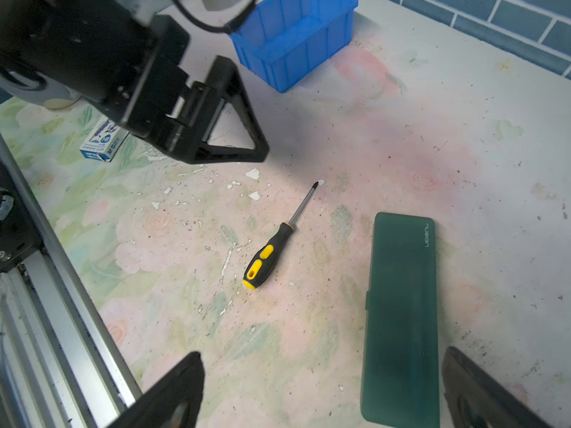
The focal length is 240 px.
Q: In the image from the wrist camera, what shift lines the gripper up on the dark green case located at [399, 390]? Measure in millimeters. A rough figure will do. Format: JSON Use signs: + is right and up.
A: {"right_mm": 73, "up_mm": -139}
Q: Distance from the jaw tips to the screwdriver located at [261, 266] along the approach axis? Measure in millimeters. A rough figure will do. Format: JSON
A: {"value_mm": 163}
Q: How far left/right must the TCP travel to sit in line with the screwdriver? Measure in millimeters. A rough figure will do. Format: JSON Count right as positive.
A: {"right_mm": -65}
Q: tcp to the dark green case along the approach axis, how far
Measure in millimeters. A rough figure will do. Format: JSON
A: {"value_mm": 69}
